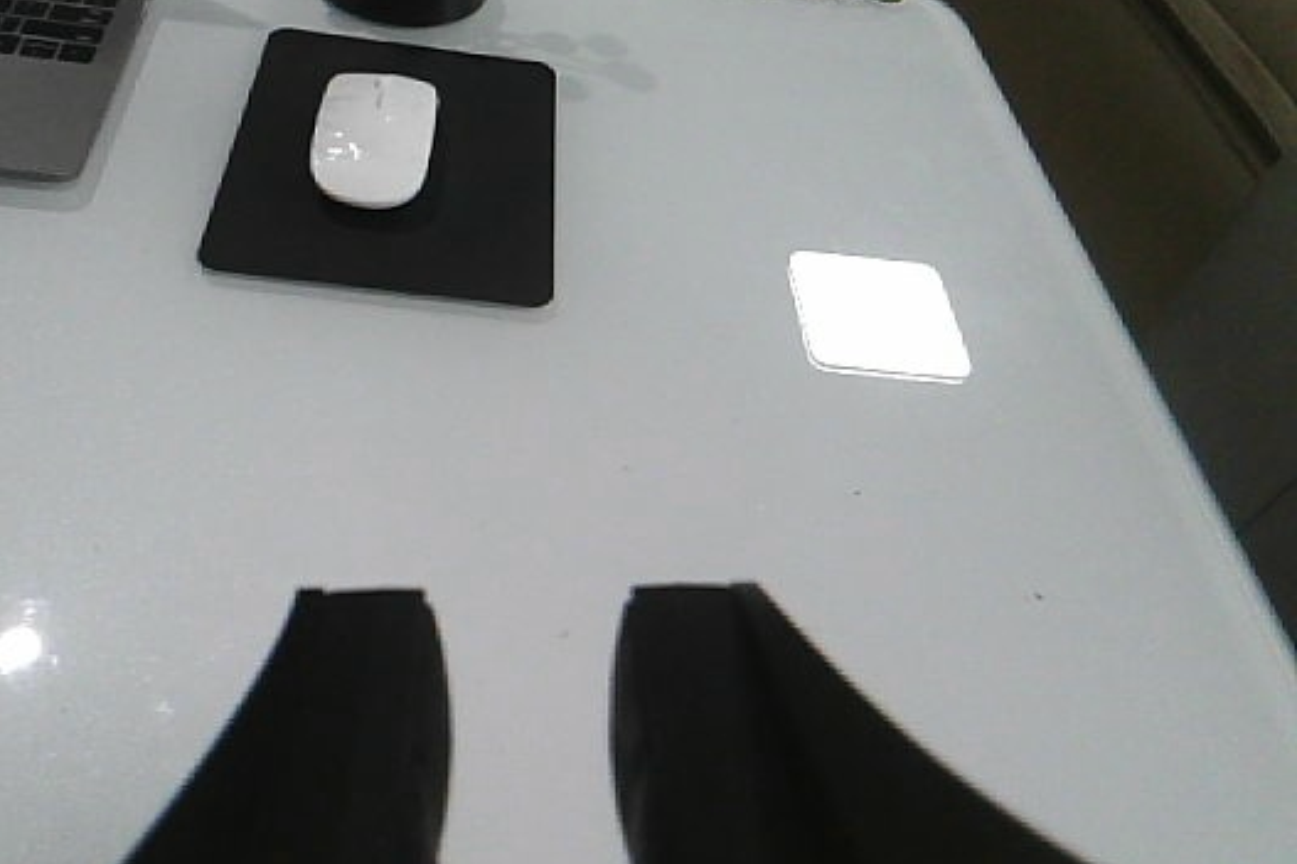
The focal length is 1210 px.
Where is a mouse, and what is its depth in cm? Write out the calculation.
Pixel: (370, 156)
Edges: (316, 128), (429, 150)
Size in the image = √((429 − 316)² + (150 − 128)²) = 115 px
Real size ≈ 5.7 cm
Depth = focal length × real size / size in the image = 1210 × 5.7 / 115 = 60.0 cm
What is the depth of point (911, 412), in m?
0.54
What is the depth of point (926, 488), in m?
0.51
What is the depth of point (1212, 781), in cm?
43.0
